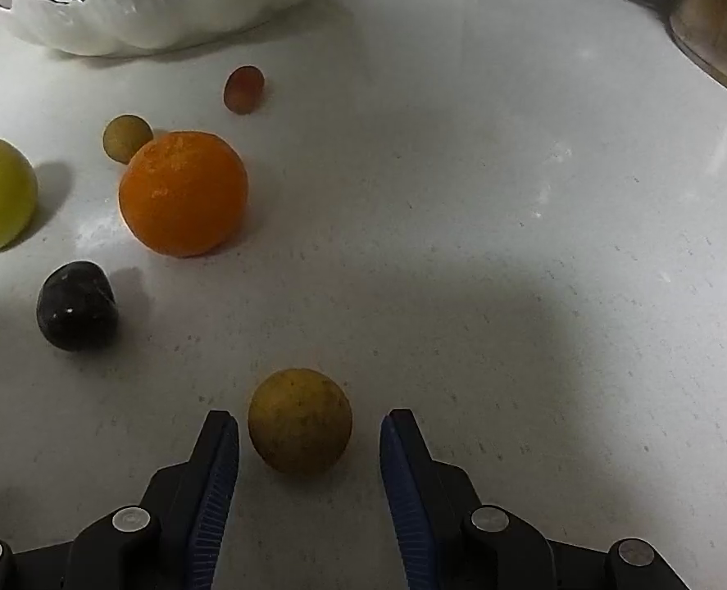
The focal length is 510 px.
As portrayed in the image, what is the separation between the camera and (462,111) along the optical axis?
0.228 m

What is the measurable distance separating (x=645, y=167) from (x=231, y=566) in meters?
0.232

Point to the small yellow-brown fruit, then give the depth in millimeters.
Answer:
(299, 420), 115 millimeters

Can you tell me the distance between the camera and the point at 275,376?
0.124m

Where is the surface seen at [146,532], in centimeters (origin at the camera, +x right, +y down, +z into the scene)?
(-3.4, 3.9, 7.0)

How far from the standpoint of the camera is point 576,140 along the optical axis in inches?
8.58

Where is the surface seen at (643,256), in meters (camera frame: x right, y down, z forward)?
(0.110, -0.015, 0.176)

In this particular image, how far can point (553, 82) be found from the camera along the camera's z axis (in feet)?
0.818

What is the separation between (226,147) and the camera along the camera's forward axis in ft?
0.530

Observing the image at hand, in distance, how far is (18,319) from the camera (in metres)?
0.155

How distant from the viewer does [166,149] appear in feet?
0.509

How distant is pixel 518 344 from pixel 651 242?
81mm

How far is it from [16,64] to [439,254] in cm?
35.0

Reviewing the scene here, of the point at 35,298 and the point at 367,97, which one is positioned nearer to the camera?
the point at 35,298

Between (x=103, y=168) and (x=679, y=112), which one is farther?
(x=679, y=112)

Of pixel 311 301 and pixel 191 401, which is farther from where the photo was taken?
pixel 311 301

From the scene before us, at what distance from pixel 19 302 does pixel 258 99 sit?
147 mm

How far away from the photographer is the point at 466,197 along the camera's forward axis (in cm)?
19.2
